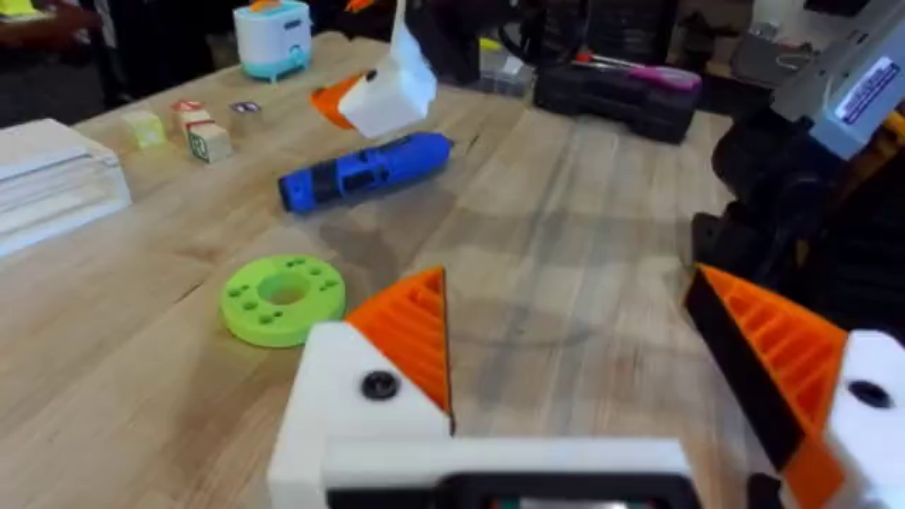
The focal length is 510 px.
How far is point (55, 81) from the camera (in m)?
2.824
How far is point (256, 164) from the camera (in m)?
0.570
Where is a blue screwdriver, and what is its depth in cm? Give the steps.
Position in the image: (390, 164)
Edge pixels: (361, 151), (373, 190)
Size in the image = √((373 − 361)² + (190 − 151)²) = 41 px
Real size ≈ 4.1 cm
Depth = focal length × real size ÷ size in the image = 510 × 4.1 ÷ 41 = 51.0 cm
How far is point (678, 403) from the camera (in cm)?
36.3
